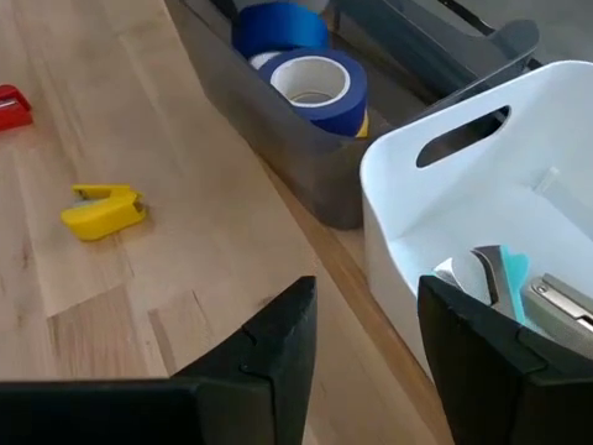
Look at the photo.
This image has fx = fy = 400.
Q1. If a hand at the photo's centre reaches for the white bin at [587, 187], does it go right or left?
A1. Right.

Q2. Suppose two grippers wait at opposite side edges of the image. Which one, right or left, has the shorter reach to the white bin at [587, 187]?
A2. Right.

